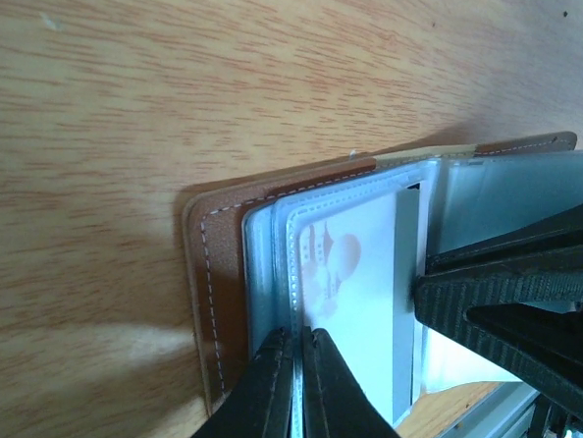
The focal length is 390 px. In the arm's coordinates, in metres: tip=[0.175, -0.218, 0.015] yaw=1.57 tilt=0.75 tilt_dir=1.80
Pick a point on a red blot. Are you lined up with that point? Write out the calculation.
Red blot: pixel (350, 249)
Going straight down, the gripper lands at: (297, 350)
Error right in the image ≈ 0.019 m
Error up in the image ≈ 0.022 m
Image right, in the arm's axes = (cos(yaw), sin(yaw)) = (cos(1.57), sin(1.57)) = (0.001, 1.000)
Image up, in the arm's axes = (-sin(yaw), cos(yaw)) = (-1.000, 0.001)
Move = error right × image right + error up × image up = 0.019 × (0.001, 1.000) + 0.022 × (-1.000, 0.001) = (-0.022, 0.019) m
New position = tip + move = (0.175, -0.218) + (-0.022, 0.019) = (0.153, -0.199) m
Distance to move = √((-0.022)² + 0.019²) = 0.029 m
Lined up (within 0.02 m)? 0.029 ≥ 0.02, so no
